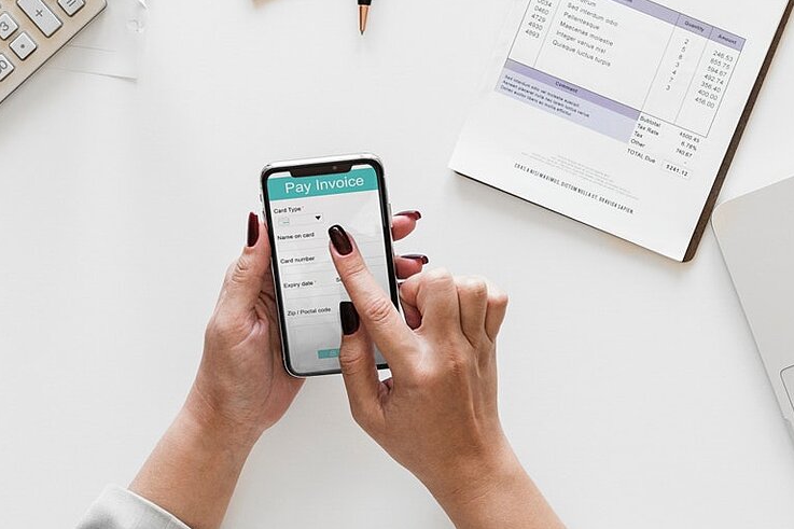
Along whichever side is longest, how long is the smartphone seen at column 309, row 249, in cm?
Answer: About 13.3 centimetres.
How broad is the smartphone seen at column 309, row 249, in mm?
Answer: About 77 millimetres.
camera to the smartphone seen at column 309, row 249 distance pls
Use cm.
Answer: About 80.6 centimetres.
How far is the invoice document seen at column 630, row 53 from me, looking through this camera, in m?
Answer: About 0.871 metres.
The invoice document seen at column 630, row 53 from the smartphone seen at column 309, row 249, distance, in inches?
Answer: About 9.8 inches.
